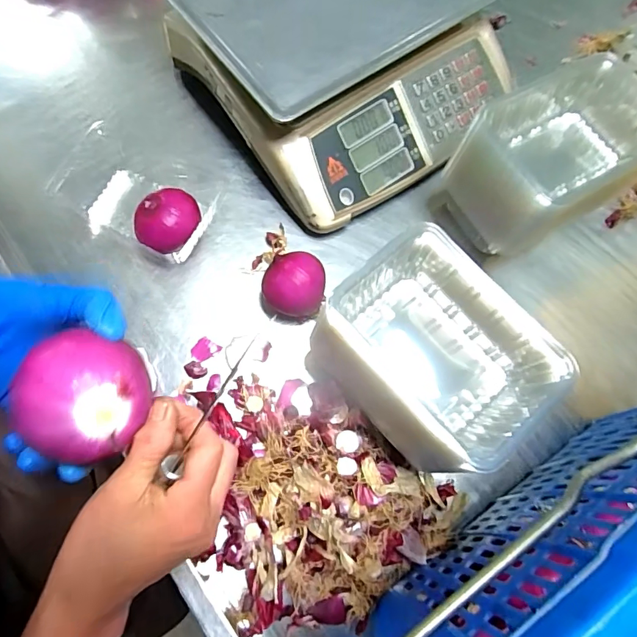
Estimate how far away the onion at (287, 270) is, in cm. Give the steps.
Opposite edges: (282, 223), (282, 319)
Physical size ≈ 10.6 cm
Size in pixels = 319 − 223 = 96 px
Focal length ≈ 440 px
Depth = focal length × physical size ÷ size in pixels = 440 × 10.6 ÷ 96 = 48.6 cm
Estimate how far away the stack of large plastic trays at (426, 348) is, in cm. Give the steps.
Opposite edges: (351, 274), (522, 441)
Physical size ≈ 23.0 cm
Size in pixels = √((522 − 351)² + (441 − 274)²) = 239 px
Depth = focal length × physical size ÷ size in pixels = 440 × 23.0 ÷ 239 = 42.3 cm
